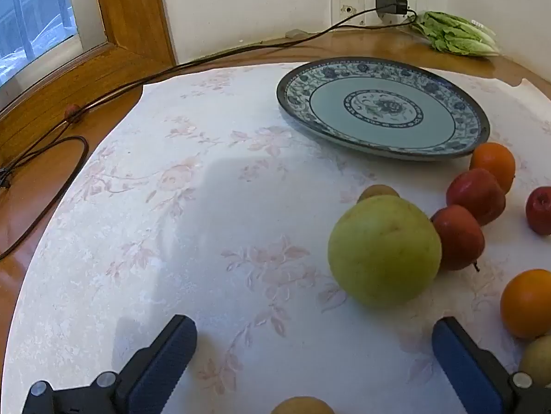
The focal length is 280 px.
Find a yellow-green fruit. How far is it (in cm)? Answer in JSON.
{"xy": [383, 246], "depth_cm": 9.2}
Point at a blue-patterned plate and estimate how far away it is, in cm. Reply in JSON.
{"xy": [388, 108], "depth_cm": 21.8}
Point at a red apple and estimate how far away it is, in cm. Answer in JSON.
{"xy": [545, 207], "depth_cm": 12.9}
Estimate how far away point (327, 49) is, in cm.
38.5
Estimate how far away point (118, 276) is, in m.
0.12
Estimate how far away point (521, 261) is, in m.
0.13
